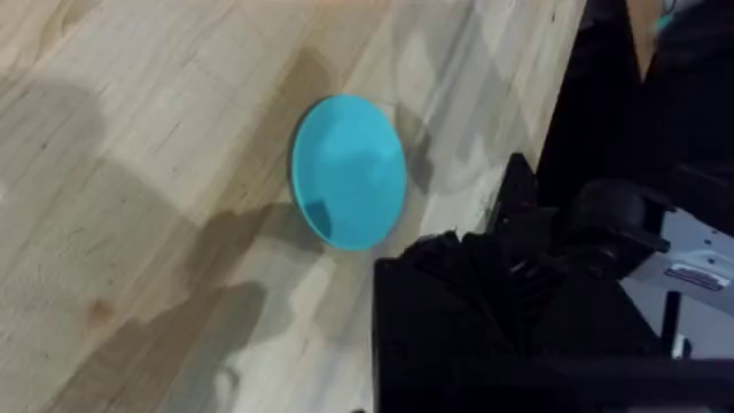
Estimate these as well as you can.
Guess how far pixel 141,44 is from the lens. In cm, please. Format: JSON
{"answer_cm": 21.5}
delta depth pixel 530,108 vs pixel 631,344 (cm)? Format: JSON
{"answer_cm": 42.8}
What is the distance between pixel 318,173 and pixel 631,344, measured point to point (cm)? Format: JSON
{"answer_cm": 20.9}
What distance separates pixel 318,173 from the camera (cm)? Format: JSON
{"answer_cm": 29.0}
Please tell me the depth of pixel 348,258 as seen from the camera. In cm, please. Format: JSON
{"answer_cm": 31.7}
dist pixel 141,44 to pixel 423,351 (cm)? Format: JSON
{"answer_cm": 20.5}
